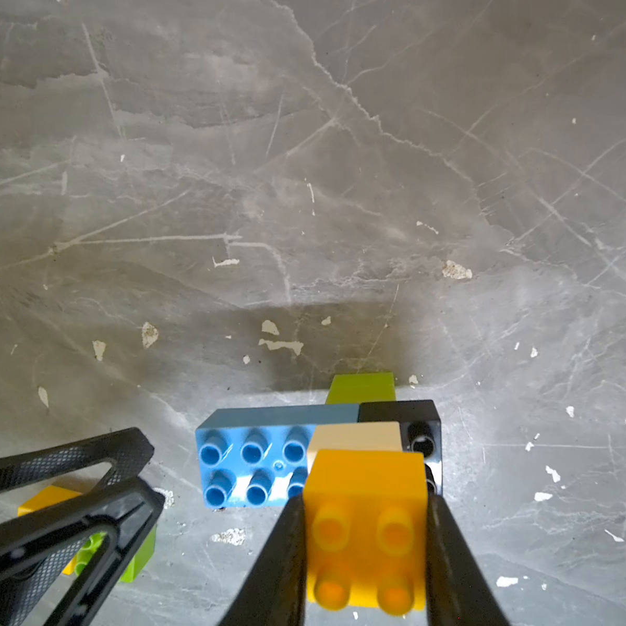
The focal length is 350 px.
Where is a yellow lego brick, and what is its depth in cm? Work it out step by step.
Location: (364, 492)
Endpoints: (307, 531), (426, 533)
Size in the image = sqrt((426 - 307)^2 + (533 - 531)^2) = 119 px
Physical size ≈ 2.7 cm
Depth = focal length * physical size / size in the image = 350 * 2.7 / 119 = 7.9 cm
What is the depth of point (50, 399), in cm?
20.1
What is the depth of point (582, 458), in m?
0.196
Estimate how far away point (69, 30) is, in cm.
17.4
